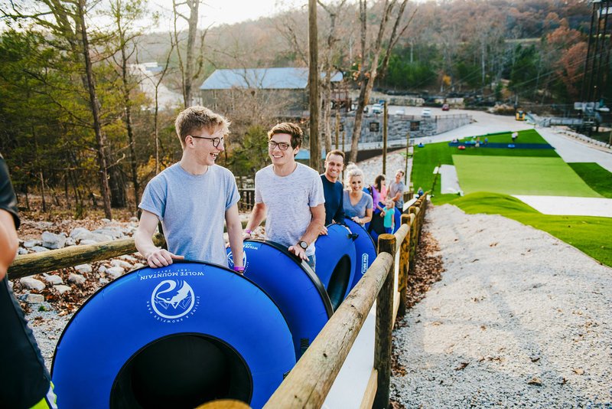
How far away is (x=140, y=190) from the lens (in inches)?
995

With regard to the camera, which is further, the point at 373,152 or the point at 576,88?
the point at 576,88

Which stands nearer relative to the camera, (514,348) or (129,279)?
(129,279)

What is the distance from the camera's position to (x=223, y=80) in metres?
46.7

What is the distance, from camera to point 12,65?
1094 cm

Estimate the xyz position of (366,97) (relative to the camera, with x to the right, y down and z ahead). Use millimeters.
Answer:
(2737, -4863, 17828)

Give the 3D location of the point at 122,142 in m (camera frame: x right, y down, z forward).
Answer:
(-9.41, -3.19, 20.02)

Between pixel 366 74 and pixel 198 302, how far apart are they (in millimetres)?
16842

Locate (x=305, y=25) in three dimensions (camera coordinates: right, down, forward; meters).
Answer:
(-0.02, -10.21, 22.36)

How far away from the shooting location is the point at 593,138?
52219 mm

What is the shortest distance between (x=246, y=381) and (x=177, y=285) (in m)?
0.73

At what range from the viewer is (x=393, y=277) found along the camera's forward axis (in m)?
3.26

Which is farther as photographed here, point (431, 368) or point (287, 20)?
point (287, 20)

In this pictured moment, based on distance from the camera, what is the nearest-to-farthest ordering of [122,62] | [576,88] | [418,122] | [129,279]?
[129,279]
[122,62]
[418,122]
[576,88]

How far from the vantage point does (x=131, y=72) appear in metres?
21.5

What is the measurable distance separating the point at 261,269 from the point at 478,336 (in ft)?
8.57

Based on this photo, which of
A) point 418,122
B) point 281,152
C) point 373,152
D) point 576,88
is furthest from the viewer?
point 576,88

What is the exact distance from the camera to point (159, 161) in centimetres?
2261

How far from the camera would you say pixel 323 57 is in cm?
2067

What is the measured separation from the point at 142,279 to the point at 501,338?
3.64 metres

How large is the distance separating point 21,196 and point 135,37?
801 centimetres

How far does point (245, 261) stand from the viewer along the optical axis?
311 centimetres

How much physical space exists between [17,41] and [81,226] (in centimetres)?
548
